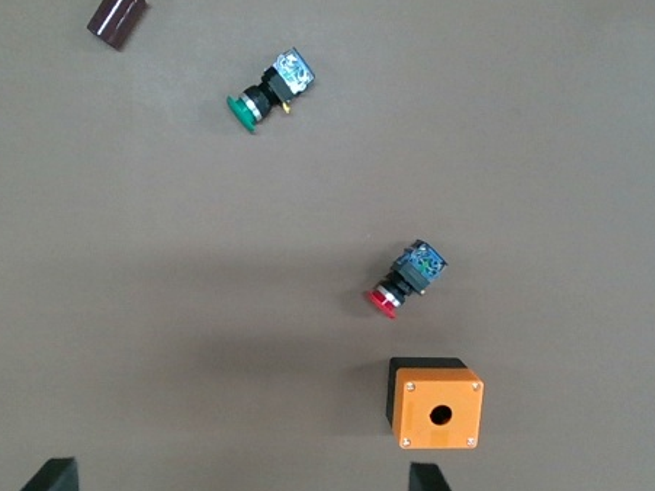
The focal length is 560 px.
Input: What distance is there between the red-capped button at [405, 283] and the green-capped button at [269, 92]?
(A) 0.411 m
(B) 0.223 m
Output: (B) 0.223 m
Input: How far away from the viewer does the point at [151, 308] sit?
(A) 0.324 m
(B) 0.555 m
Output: (B) 0.555 m
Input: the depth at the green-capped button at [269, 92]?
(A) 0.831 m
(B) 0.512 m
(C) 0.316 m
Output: (B) 0.512 m
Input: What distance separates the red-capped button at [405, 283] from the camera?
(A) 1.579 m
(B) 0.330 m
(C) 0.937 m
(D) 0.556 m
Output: (D) 0.556 m
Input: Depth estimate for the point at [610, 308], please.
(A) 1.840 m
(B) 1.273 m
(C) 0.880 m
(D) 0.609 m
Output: (D) 0.609 m
